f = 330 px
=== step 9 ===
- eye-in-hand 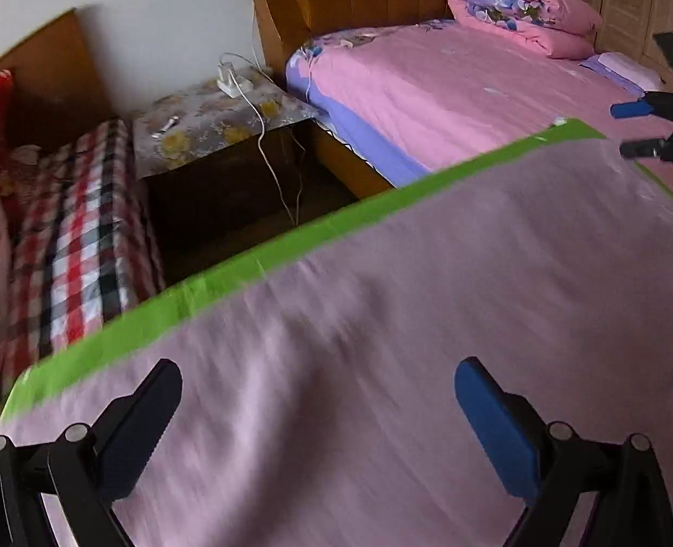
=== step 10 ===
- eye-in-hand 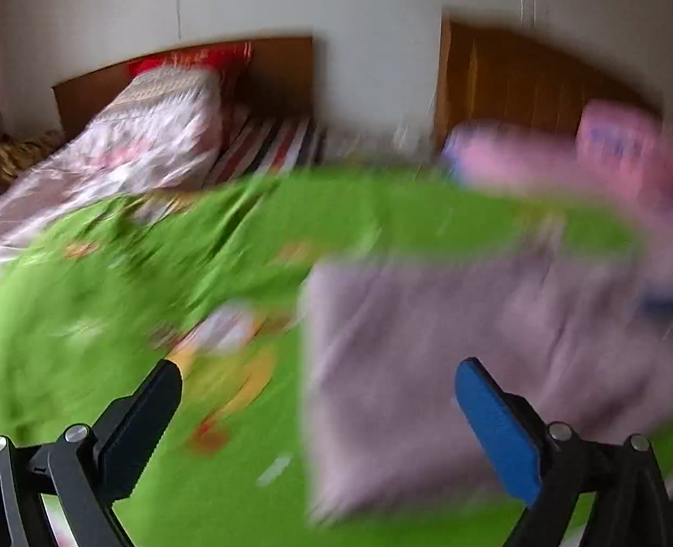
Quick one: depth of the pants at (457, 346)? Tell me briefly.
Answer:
About 25.5 centimeters from the camera.
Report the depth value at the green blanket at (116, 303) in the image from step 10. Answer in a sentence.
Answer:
It's about 28.4 centimeters away.
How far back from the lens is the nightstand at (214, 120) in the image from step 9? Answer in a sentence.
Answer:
The nightstand at (214, 120) in the image from step 9 sits about 80.5 centimeters away.
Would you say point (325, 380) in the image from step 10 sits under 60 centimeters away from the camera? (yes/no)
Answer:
Yes
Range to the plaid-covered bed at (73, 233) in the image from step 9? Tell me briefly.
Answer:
Estimated at 54.9 centimeters.
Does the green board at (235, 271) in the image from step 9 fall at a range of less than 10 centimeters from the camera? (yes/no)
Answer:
No
